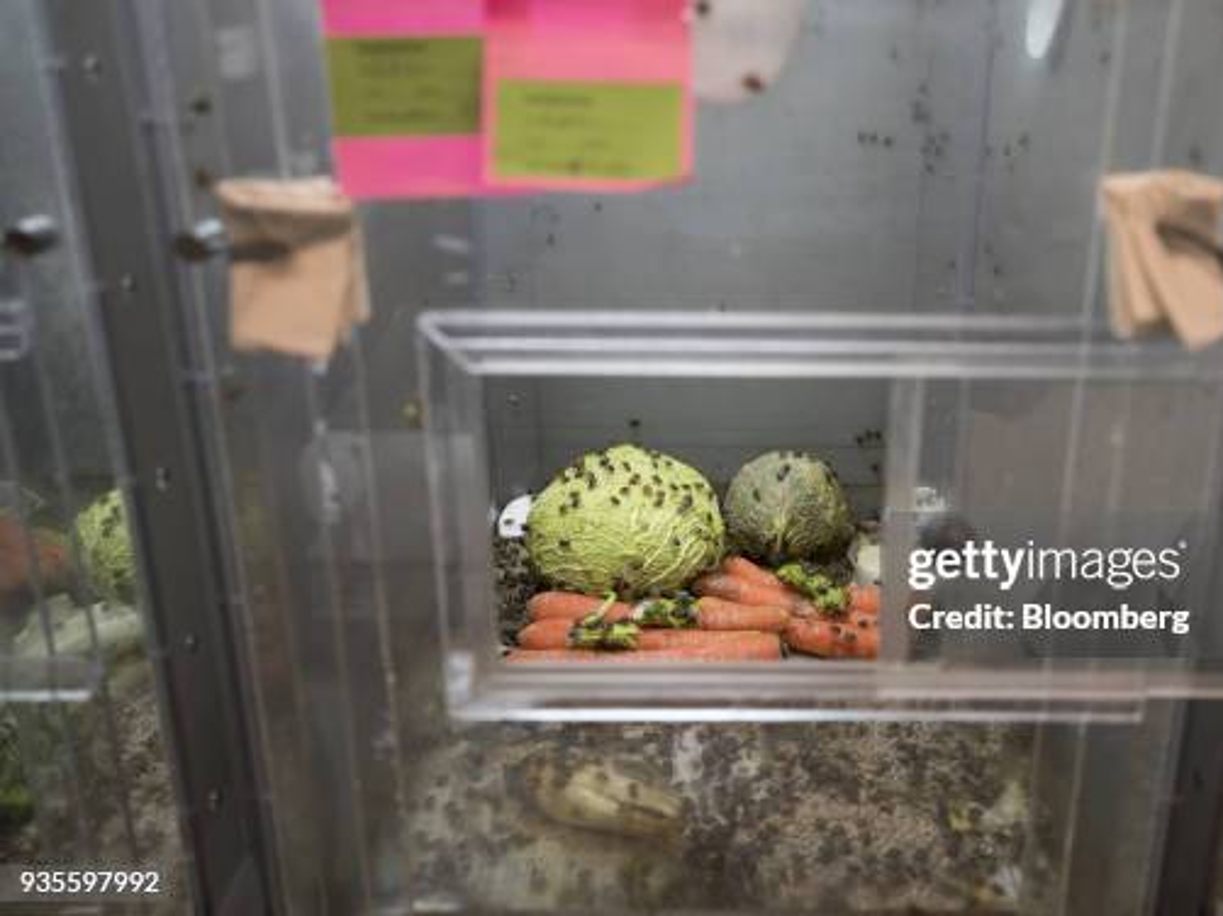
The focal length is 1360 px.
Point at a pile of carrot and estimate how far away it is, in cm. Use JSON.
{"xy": [719, 627], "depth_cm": 87.3}
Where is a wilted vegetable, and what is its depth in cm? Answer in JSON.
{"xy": [624, 524], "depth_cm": 89.9}
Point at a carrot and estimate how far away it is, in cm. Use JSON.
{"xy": [668, 656], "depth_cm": 81.5}
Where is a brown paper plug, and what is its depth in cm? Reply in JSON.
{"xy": [300, 266], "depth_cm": 55.3}
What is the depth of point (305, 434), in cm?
58.5
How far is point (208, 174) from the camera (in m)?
0.551
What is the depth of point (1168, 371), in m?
0.579
